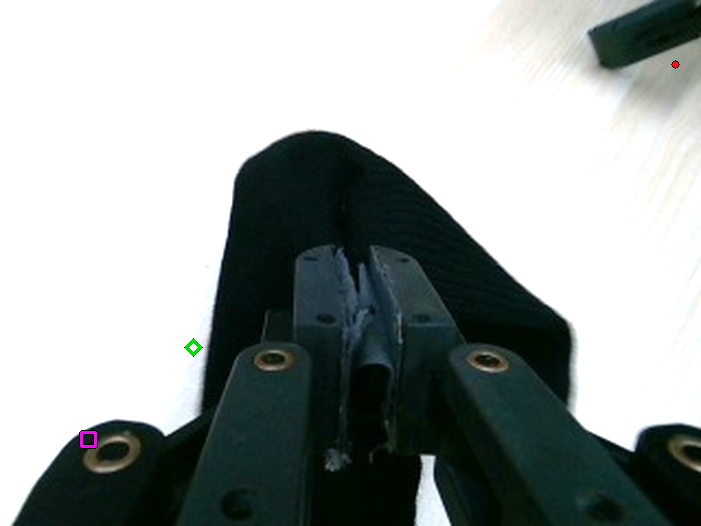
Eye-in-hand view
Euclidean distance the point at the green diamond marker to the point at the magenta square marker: 4.4 in.
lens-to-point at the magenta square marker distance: 2.2 in.
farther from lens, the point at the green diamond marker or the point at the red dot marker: The point at the red dot marker.
